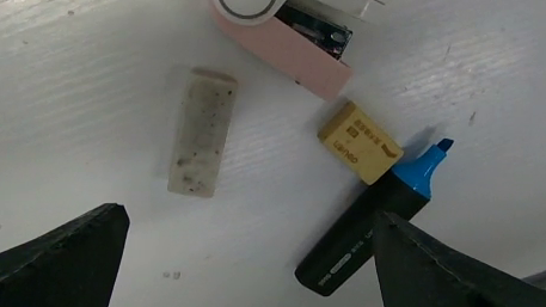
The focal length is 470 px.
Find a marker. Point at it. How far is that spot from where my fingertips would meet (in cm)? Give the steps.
Where the fingertips would meet: at (246, 219), depth ≈ 14.9 cm
Marker: at (402, 192), depth ≈ 21.3 cm
Forward = object depth - fingertip depth = 21.3 - 14.9 = 6.4 cm
Right of the fingertips ≈ 6.8 cm
Down from the fingertips ≈ -0.5 cm
Total distance = sqrt(forward^2 + right^2 + down^2) = sqrt(6.4^2 + 6.8^2 + (-0.5)^2) = 9.4 cm
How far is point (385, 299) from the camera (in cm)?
13.4
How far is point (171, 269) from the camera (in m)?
0.237
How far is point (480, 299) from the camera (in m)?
0.078
